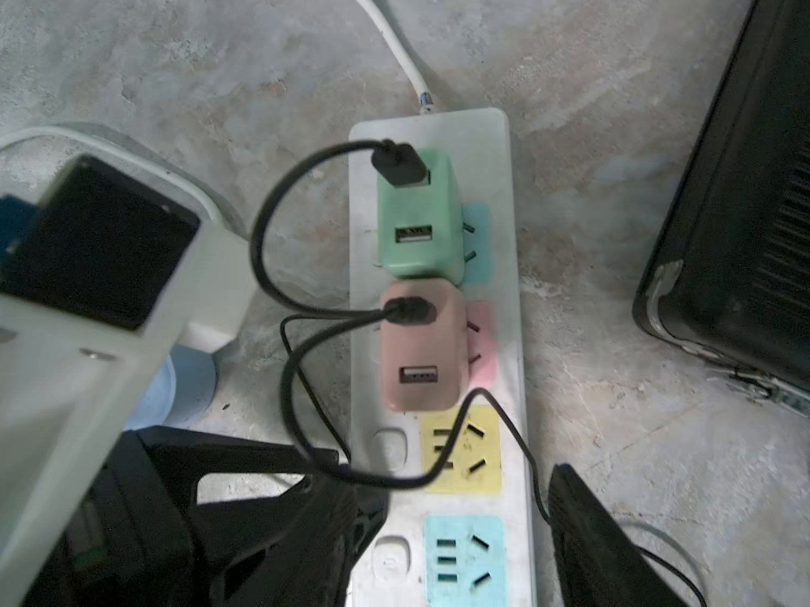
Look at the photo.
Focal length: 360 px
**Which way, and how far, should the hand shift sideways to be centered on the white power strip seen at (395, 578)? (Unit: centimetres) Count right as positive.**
-2.2

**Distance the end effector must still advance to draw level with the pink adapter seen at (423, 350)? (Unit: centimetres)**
3.2

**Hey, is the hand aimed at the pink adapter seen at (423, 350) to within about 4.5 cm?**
Yes

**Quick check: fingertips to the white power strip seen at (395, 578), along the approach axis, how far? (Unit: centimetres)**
2.1

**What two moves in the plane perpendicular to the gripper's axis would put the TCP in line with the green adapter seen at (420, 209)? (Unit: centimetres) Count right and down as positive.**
[-0.9, -5.4]

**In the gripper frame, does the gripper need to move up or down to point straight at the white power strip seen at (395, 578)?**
down

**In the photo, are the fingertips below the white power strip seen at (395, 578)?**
No

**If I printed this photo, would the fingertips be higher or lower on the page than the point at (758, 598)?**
Higher

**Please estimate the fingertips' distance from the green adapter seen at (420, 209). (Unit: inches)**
3.0

